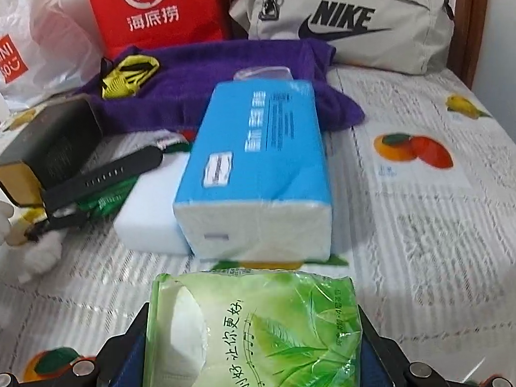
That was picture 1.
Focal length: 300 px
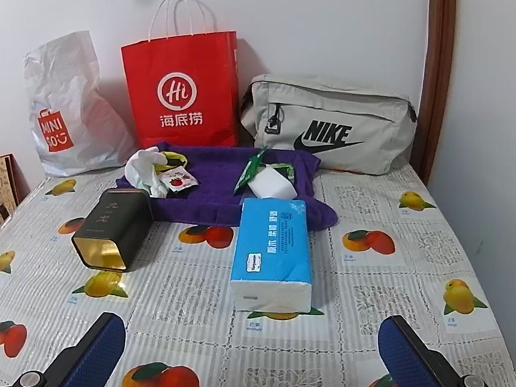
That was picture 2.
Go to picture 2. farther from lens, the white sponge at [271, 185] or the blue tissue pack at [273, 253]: The white sponge.
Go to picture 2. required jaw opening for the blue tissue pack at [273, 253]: 86 mm.
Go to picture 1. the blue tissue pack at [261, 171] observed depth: 167 mm.
